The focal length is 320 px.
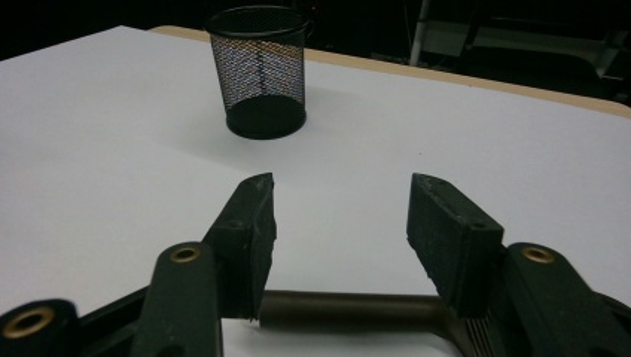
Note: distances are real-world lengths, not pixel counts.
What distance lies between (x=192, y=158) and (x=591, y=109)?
18.30 inches

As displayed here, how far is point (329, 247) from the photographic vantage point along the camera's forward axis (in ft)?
0.699

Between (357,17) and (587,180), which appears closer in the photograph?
(587,180)

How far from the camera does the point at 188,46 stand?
1.650 ft

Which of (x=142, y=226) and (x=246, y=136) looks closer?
(x=142, y=226)

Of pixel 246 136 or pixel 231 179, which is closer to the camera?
pixel 231 179

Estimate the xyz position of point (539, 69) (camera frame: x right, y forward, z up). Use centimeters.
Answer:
(69.3, 98.4, 33.8)

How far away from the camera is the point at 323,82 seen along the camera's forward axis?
0.408 m

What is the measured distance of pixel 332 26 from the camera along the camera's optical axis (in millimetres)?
1804

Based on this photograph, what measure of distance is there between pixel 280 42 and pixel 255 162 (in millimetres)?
101

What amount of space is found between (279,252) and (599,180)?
0.878ft

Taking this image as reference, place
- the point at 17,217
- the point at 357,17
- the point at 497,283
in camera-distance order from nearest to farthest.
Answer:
the point at 497,283 < the point at 17,217 < the point at 357,17

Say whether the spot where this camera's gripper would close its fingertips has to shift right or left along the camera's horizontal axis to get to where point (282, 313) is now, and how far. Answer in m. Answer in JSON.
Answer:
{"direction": "left", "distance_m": 0.025}

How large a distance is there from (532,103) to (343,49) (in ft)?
5.281

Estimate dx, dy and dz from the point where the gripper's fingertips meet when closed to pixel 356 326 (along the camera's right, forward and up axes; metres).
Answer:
(0.013, 0.053, -0.067)

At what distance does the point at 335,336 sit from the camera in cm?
16.9

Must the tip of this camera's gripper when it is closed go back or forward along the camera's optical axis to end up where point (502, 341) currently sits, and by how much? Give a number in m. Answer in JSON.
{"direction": "back", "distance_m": 0.046}

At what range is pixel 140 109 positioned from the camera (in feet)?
1.154

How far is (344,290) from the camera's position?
189 mm

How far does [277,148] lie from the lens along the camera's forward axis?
29.9 centimetres

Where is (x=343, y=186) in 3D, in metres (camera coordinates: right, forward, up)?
(0.023, 0.259, -0.006)

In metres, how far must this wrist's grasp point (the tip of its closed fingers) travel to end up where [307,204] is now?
0.132

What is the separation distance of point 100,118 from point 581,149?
477 millimetres

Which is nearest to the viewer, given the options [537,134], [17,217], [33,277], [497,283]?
[497,283]

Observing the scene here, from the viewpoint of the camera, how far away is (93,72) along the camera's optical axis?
16.84 inches

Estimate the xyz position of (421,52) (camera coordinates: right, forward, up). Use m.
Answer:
(0.538, 1.604, 0.630)

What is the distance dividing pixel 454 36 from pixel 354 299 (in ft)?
5.381
